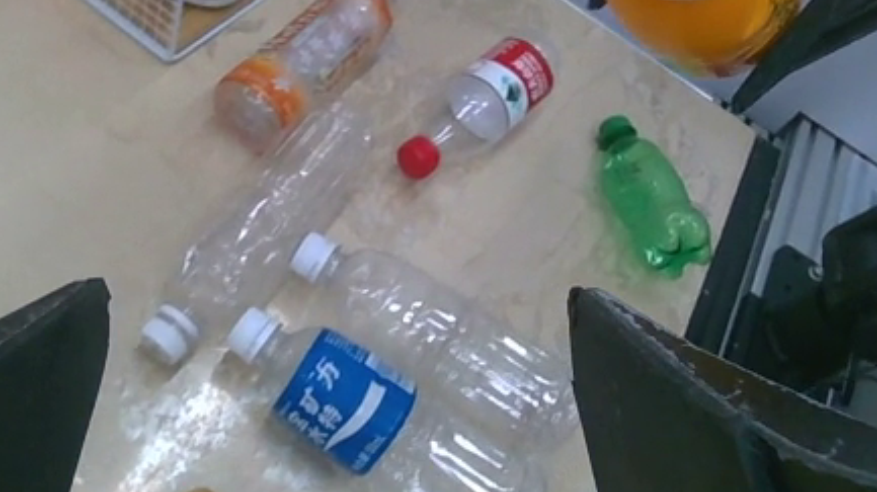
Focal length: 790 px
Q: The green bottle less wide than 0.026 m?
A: No.
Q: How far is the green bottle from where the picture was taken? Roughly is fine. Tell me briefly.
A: I'd estimate 0.65 m.
